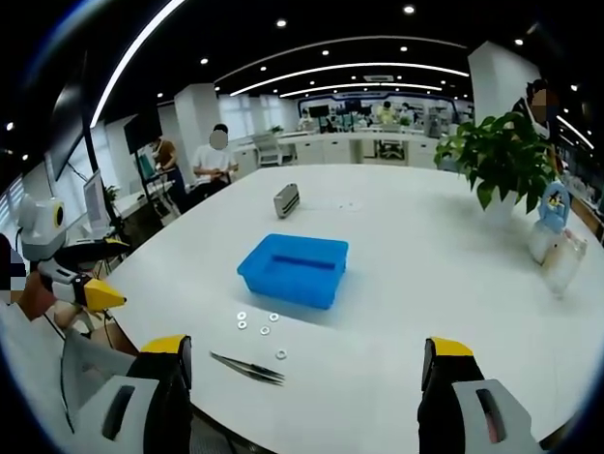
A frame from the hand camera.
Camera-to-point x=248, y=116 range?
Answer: approx. 4.64 metres
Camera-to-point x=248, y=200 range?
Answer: approx. 0.79 metres
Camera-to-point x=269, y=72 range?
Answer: approx. 3.71 metres
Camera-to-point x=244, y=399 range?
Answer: approx. 0.18 metres
